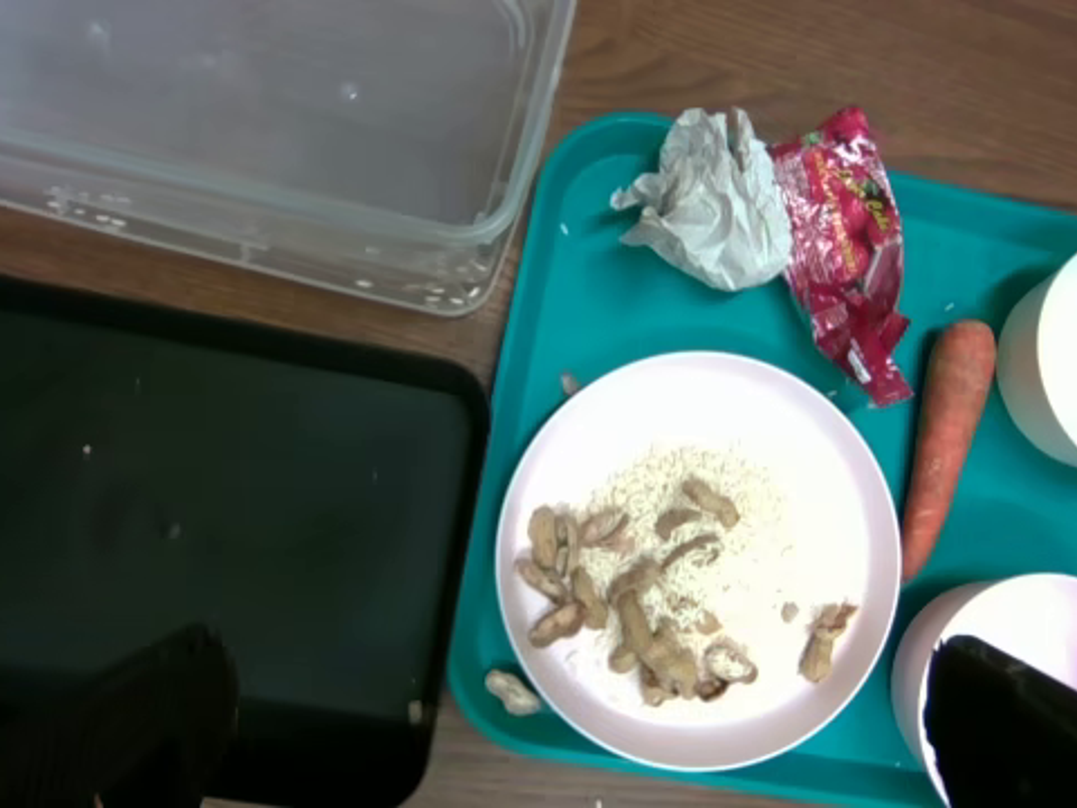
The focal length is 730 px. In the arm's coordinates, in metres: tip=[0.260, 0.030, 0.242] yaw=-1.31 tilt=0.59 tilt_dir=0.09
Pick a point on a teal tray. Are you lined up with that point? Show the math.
Teal tray: at (609, 310)
Going straight down, the gripper lands at: (519, 543)
Gap right in the picture ≈ 0.041 m
Gap up in the picture ≈ 0.112 m
Picture right, in the arm's axes = (cos(yaw), sin(yaw)) = (cos(-1.31), sin(-1.31)) = (0.258, -0.966)
Picture up, in the arm's axes = (-sin(yaw), cos(yaw)) = (0.966, 0.258)
Move = gap right × picture right + gap up × picture up = 0.041 × (0.258, -0.966) + 0.112 × (0.966, 0.258) = (0.119, -0.011) m
Goal = tip + move = (0.260, 0.030) + (0.119, -0.011) = (0.379, 0.019) m
Distance to move = √(0.119² + (-0.011)²) = 0.120 m
Lined up (within 0.02 m)? 0.120 ≥ 0.02, so no
